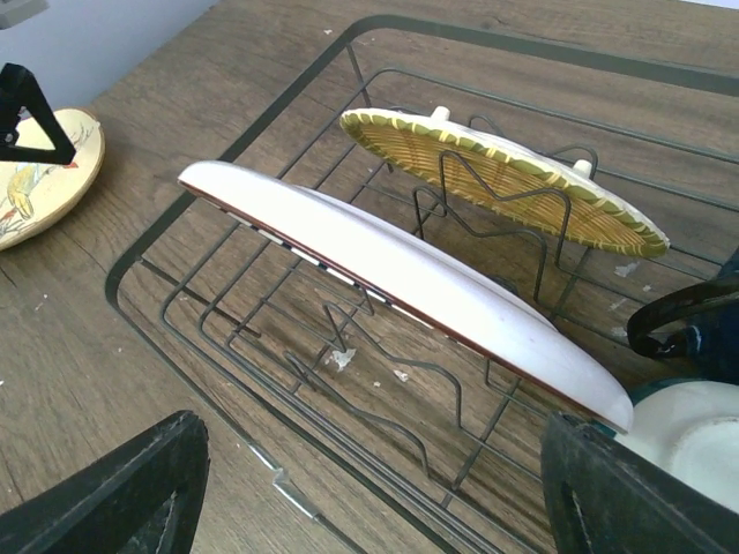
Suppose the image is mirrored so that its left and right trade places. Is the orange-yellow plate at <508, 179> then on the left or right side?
Left

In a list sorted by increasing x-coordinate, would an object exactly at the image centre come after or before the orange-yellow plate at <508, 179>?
Before

